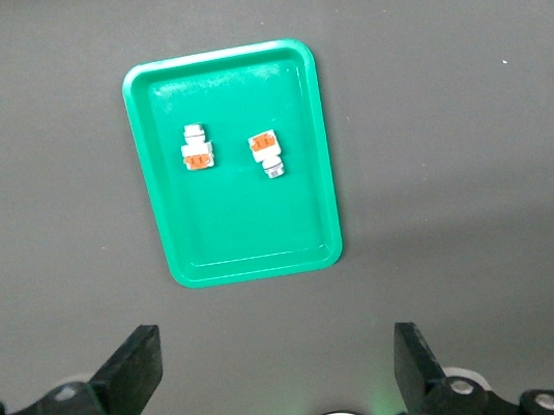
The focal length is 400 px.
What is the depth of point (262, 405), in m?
0.70
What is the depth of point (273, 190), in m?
0.61
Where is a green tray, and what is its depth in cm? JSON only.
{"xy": [235, 225], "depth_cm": 61.9}
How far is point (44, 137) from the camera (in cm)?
58.5
